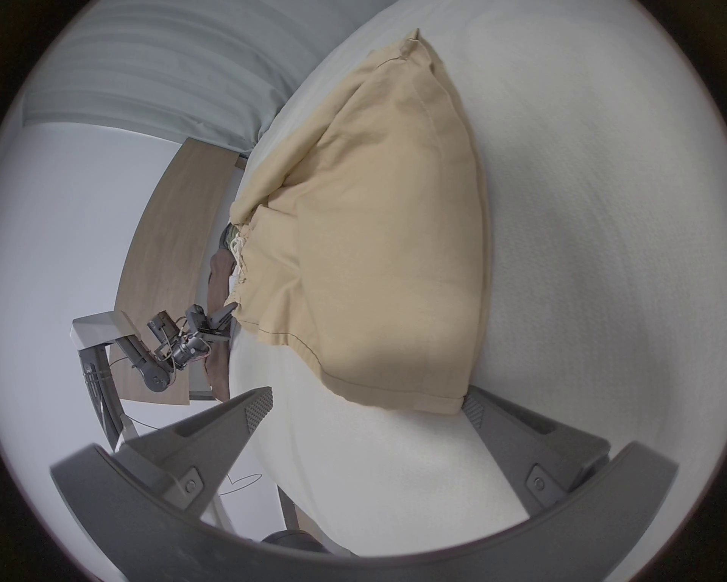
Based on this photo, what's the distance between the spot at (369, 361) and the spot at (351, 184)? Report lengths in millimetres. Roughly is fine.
147 millimetres
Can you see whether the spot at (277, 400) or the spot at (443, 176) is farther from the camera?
the spot at (277, 400)
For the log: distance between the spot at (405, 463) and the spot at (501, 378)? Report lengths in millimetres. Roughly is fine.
71 millimetres
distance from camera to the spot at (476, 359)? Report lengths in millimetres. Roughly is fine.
77 millimetres
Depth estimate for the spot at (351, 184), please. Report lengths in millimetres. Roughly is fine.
163 millimetres
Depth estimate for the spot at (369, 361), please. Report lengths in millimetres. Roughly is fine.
105 millimetres
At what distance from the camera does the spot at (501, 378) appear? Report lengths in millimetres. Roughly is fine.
67 millimetres
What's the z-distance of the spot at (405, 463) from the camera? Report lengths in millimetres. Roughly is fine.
86 millimetres
